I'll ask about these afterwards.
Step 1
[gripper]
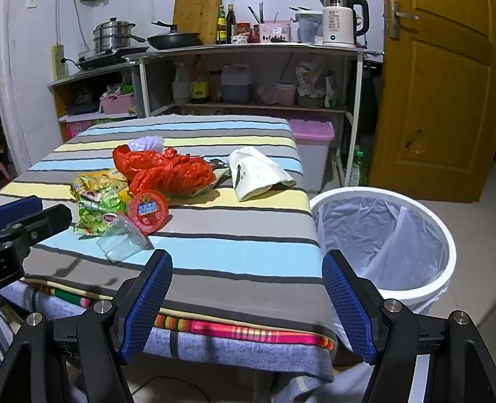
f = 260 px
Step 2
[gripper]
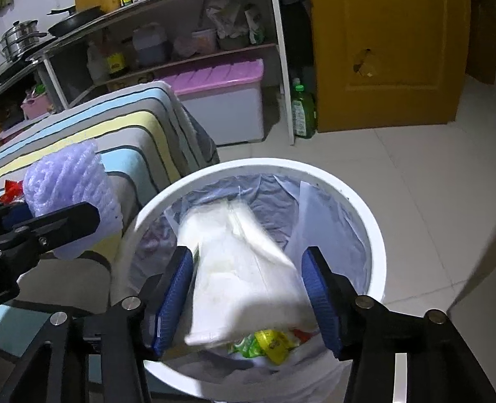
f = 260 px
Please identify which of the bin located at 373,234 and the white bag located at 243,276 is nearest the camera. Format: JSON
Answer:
{"estimate": "white bag"}
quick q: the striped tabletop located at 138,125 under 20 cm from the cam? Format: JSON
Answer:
{"estimate": false}
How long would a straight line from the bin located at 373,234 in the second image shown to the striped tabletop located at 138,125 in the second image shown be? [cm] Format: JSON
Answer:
{"estimate_cm": 31}
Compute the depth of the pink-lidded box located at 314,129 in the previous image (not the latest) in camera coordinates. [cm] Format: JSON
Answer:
{"estimate_cm": 115}
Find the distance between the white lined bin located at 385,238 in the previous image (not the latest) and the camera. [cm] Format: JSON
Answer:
{"estimate_cm": 43}
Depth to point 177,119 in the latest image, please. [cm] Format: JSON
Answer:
{"estimate_cm": 46}
